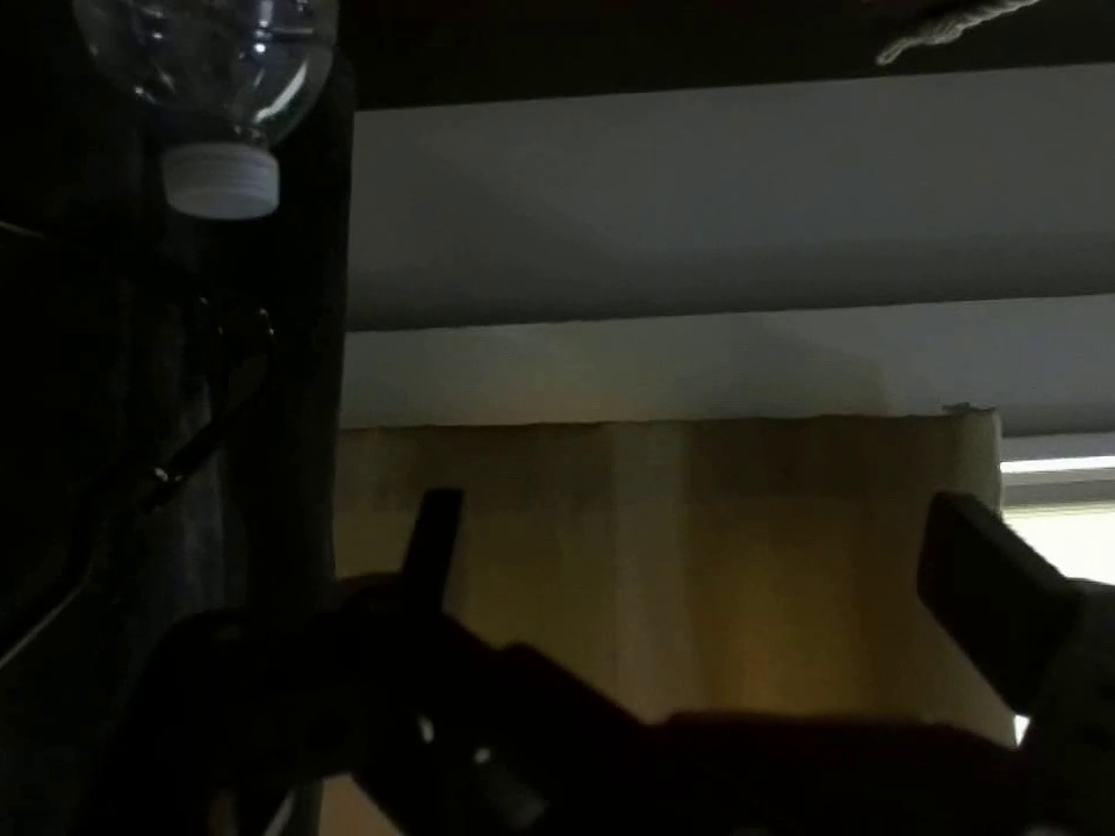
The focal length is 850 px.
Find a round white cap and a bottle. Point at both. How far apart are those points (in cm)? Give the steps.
Round white cap: pixel (218, 172), depth ≈ 21.1 cm
Bottle: pixel (218, 59), depth ≈ 21.1 cm
Gap in the image plane ≈ 2.8 cm
Depth gap = 21.1 - 21.1 = 0.0 cm
Straight-line distance = √(gap in the image plane² + depth gap²) = √(2.8² + 0.0²) = 2.8 cm
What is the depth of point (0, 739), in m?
0.250
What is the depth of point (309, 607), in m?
0.385
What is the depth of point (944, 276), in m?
0.908
